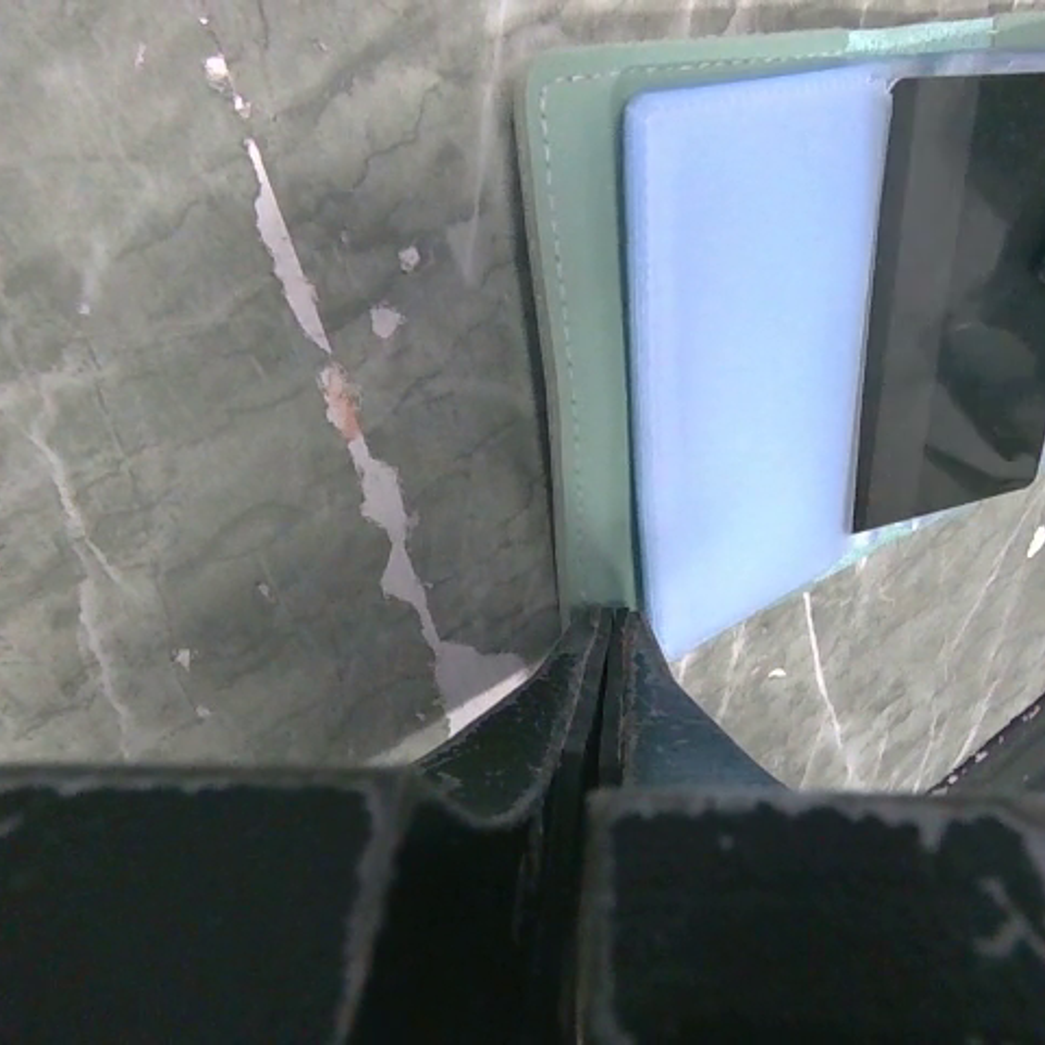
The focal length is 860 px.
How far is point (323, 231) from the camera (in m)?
0.103
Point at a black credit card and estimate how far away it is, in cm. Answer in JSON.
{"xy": [996, 157], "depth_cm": 15.6}
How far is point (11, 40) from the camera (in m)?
0.081
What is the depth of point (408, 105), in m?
0.104
